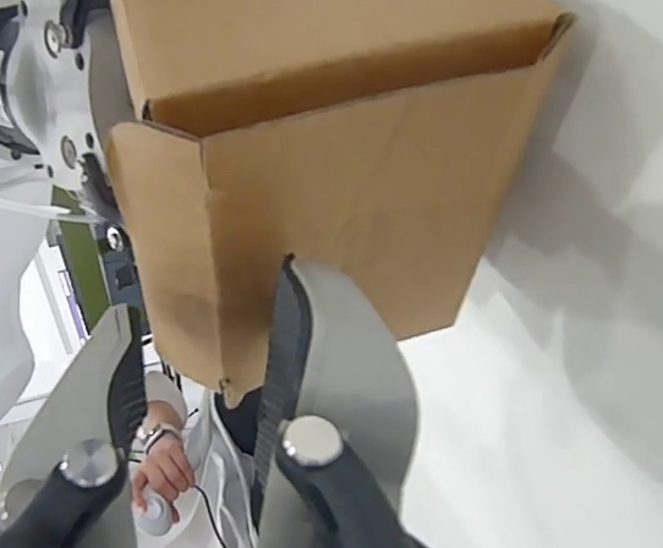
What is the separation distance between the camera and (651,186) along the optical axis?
0.113 metres

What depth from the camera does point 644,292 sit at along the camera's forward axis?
122mm

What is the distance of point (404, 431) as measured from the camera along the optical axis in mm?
91

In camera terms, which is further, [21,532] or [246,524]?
[246,524]

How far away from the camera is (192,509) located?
0.864 metres

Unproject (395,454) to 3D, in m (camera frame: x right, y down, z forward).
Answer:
(0.009, 0.027, 0.089)

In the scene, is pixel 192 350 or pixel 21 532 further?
pixel 192 350

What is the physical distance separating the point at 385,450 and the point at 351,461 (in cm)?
1.0

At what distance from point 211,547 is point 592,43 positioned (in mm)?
909

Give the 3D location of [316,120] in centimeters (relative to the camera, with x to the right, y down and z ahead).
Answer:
(-0.3, -2.8, 10.5)

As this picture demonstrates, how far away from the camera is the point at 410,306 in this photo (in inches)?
6.20

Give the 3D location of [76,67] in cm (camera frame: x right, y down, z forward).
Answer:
(-7.9, -6.5, 17.2)

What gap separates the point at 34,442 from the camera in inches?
3.27

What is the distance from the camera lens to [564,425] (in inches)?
6.16

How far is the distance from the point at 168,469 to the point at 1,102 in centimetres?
72.3

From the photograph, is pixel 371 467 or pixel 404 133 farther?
pixel 404 133

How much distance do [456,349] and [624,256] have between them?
82 mm

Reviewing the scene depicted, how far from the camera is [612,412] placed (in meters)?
0.139

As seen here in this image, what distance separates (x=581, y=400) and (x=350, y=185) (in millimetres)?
79

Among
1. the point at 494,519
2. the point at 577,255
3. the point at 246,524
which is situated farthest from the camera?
the point at 246,524

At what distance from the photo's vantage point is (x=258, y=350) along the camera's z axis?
14.4cm

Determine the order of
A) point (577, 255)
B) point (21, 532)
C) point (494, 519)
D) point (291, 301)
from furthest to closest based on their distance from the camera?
point (494, 519) > point (577, 255) > point (291, 301) > point (21, 532)

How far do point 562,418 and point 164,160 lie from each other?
118 millimetres
